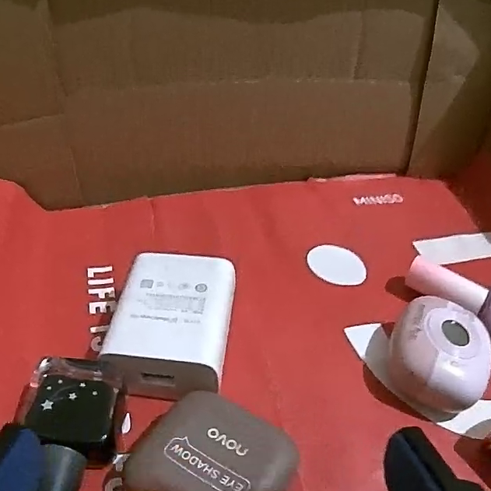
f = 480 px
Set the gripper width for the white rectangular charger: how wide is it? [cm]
4.4 cm
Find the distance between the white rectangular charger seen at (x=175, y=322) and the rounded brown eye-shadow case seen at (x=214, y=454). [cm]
Approximately 5.3 cm.
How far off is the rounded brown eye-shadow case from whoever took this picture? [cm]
Maybe 14.7 cm.
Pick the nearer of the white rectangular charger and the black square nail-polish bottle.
The black square nail-polish bottle is nearer the lens.
